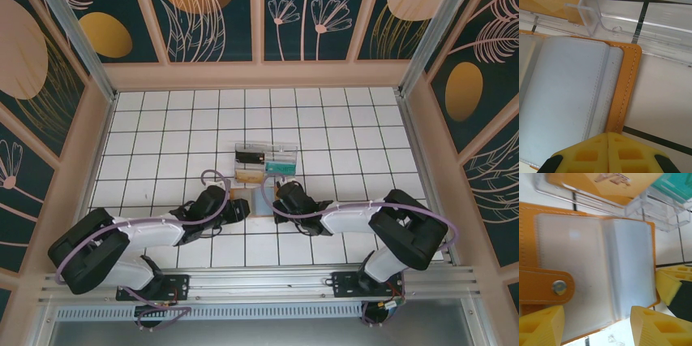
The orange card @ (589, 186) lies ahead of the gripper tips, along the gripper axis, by seven centimetres.
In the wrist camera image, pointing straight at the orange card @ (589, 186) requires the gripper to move up.
